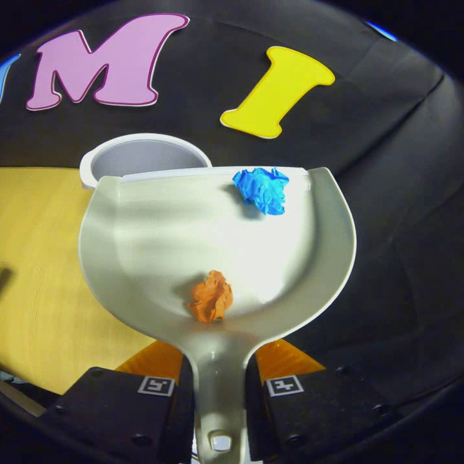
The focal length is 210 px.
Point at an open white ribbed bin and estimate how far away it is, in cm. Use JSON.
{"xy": [127, 158], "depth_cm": 38.7}
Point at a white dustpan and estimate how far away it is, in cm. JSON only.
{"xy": [165, 245], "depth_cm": 16.5}
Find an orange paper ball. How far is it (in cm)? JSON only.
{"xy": [211, 297], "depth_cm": 14.1}
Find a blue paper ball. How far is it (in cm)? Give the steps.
Pixel: (263, 189)
Edge pixels: (237, 189), (284, 192)
Span in pixels = √((284 - 237)² + (192 - 189)²) = 47 px
Real span ≈ 3.8 cm
Distance from the camera = focal length · real span / span in pixels = 210 · 3.8 / 47 = 17.0 cm
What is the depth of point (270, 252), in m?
0.160
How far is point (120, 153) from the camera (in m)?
0.362
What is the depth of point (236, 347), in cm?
10.1
